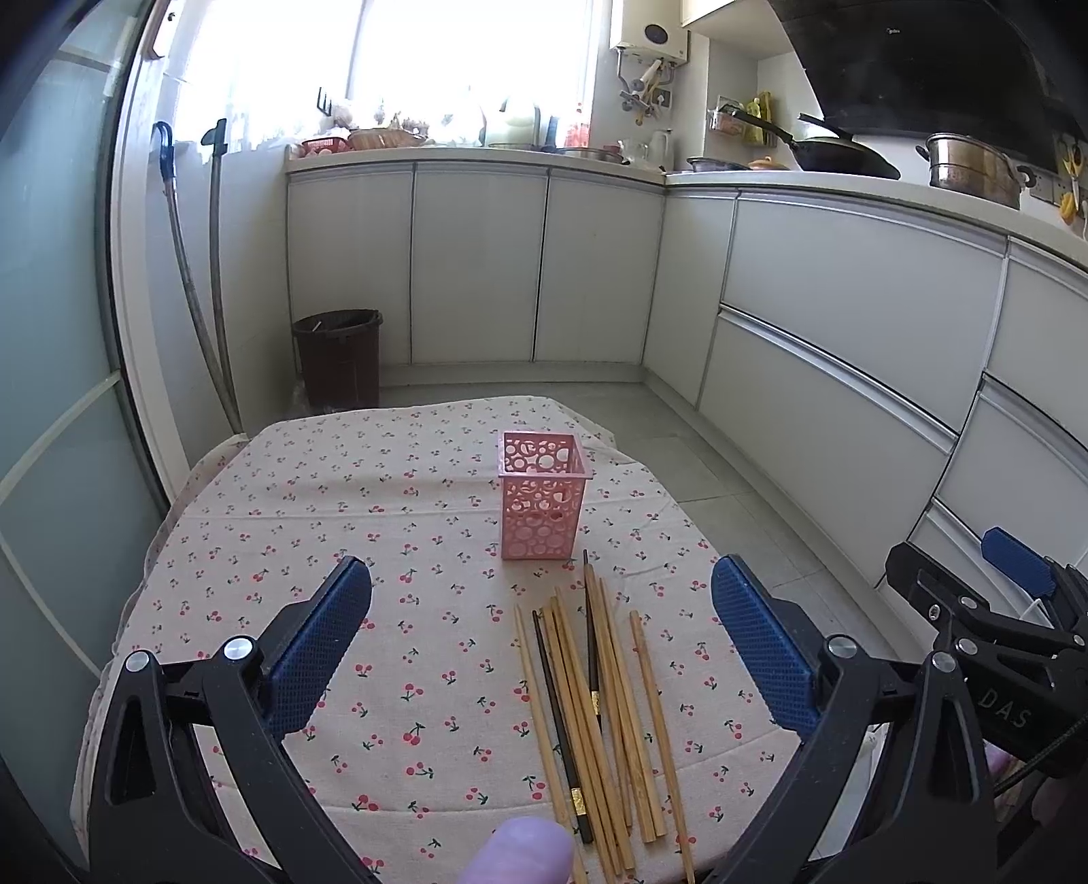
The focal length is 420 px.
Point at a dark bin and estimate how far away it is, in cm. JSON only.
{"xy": [337, 354], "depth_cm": 93.6}
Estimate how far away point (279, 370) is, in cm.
102.2
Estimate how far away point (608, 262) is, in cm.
125.4
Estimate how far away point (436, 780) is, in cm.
19.6
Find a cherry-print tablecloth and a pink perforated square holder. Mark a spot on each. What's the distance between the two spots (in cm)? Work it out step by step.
Cherry-print tablecloth: pixel (381, 544), depth ≈ 38.2 cm
Pink perforated square holder: pixel (542, 494), depth ≈ 34.7 cm
Gap in the image plane ≈ 16.7 cm
Depth gap = 38.2 - 34.7 = 3.5 cm
Total distance = √(gap in the image plane² + depth gap²) = √(16.7² + 3.5²) = 17.1 cm
